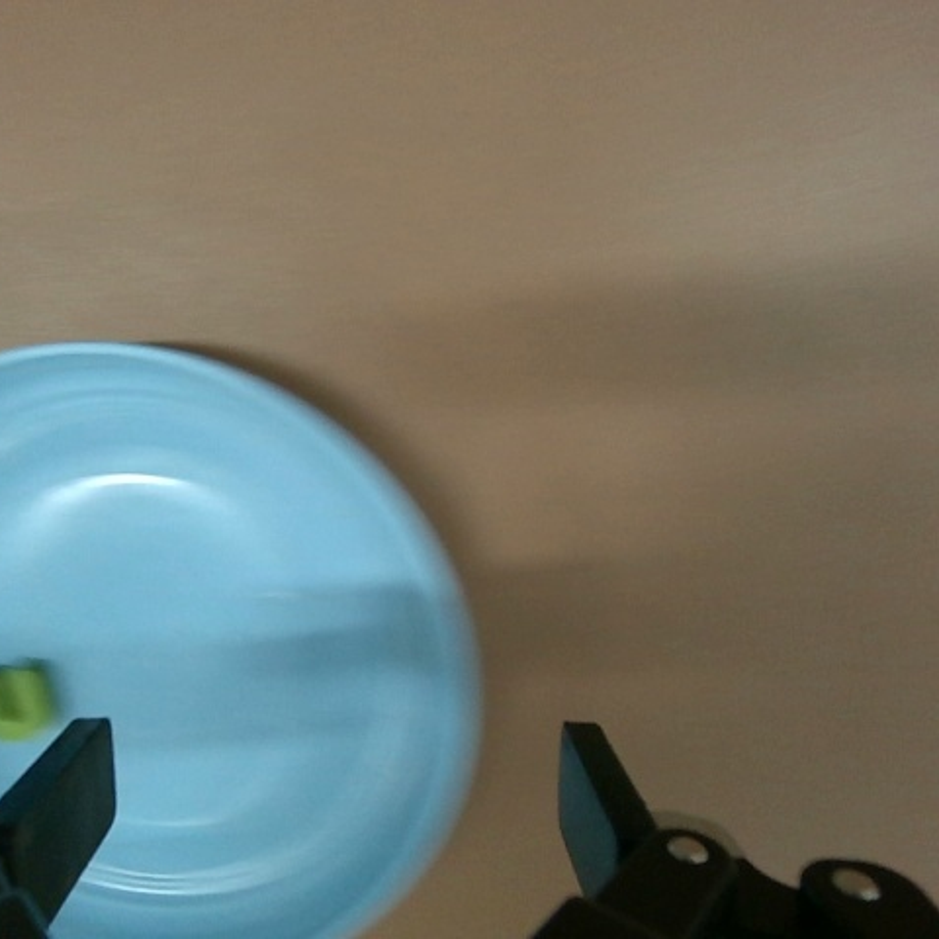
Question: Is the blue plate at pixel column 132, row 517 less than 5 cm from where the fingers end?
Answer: Nope.

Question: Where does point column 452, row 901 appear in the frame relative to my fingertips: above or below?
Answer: Below.

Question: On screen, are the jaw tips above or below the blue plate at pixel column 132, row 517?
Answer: Below.

